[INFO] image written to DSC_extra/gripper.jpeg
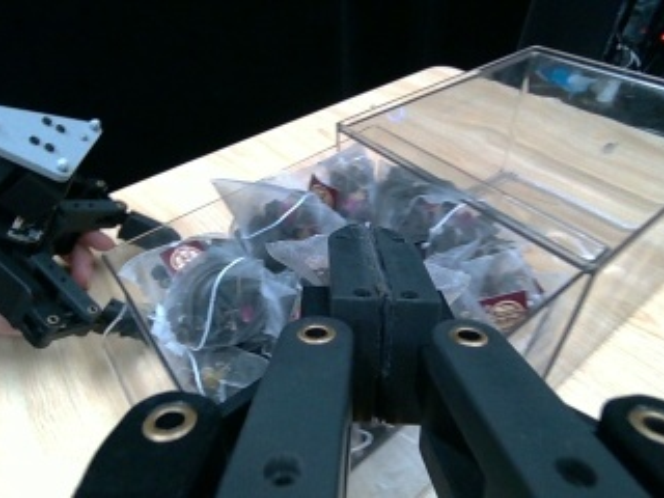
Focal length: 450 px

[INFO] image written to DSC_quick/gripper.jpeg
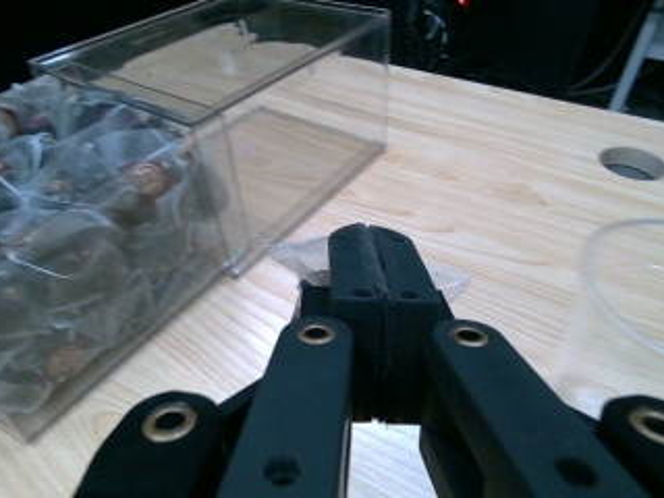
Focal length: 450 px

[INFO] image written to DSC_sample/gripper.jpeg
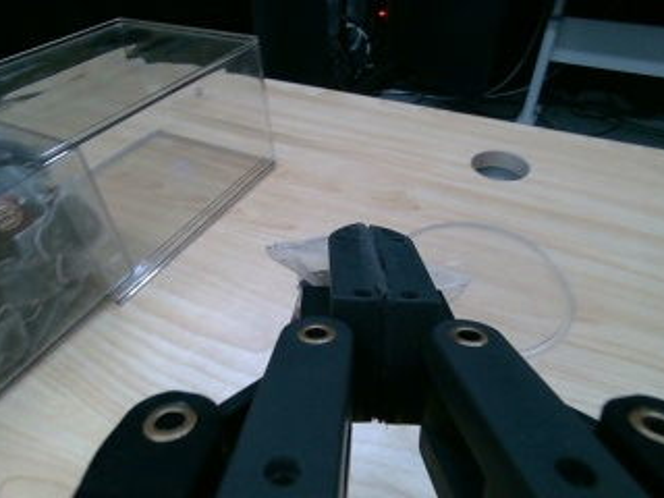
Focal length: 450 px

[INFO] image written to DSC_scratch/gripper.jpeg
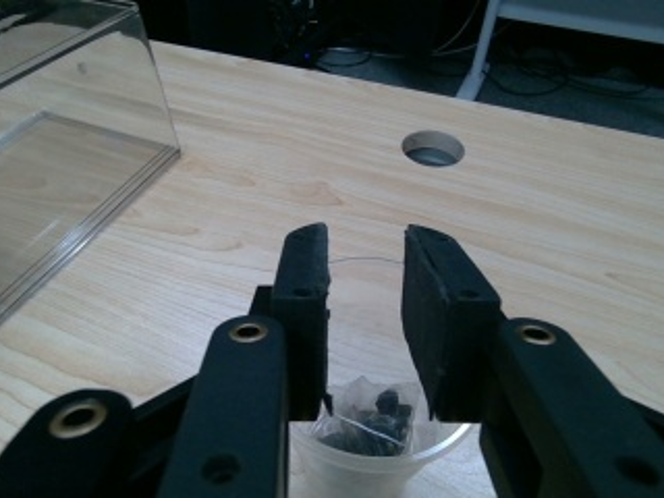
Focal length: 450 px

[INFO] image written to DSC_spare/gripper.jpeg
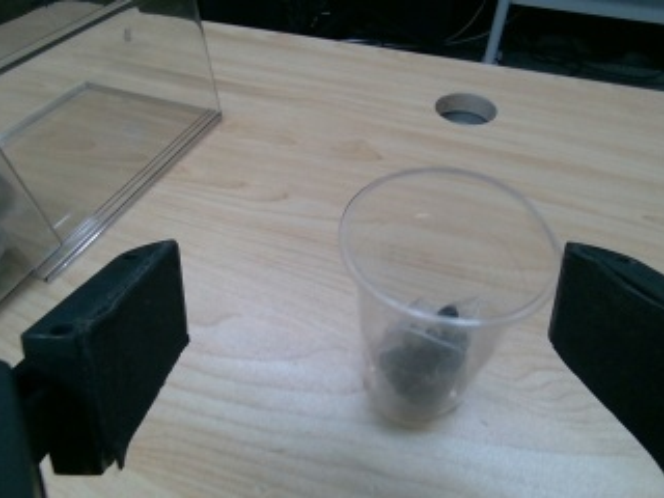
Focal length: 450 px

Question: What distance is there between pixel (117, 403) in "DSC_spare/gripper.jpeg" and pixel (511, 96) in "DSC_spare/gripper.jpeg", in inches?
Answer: 16 in.

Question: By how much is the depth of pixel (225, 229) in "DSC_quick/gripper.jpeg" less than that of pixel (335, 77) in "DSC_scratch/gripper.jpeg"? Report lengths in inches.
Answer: 7 in.

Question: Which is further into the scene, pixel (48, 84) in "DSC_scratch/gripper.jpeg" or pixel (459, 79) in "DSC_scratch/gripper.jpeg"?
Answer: Pixel (459, 79) in "DSC_scratch/gripper.jpeg".

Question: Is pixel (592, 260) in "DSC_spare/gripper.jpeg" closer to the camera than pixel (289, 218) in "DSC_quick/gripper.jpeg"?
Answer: Yep.

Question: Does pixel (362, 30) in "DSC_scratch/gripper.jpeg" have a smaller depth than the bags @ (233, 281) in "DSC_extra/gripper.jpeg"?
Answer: Nope.

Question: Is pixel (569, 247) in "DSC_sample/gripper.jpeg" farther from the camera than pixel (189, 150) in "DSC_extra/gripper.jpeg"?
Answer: Nope.

